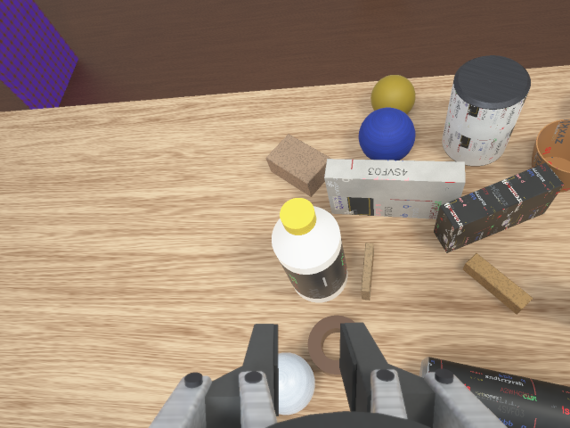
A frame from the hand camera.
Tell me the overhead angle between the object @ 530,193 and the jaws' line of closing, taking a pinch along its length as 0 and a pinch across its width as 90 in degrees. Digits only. 18
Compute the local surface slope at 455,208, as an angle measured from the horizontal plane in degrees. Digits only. 0
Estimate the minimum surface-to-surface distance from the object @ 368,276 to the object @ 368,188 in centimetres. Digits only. 5
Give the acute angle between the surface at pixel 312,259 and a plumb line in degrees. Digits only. 33
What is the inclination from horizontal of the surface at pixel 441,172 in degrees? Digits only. 0
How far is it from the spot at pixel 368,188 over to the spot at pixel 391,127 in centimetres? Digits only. 8
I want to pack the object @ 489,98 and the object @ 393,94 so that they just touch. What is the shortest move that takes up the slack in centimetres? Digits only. 5
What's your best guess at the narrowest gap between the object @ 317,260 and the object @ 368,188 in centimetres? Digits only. 5
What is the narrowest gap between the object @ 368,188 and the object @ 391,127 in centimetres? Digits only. 4
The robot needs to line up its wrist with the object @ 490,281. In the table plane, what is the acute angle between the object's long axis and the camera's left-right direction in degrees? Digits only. 51
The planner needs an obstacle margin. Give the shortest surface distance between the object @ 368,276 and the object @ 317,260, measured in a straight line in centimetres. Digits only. 2
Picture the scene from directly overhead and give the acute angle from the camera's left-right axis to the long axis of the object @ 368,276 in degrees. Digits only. 80
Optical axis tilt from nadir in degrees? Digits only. 30
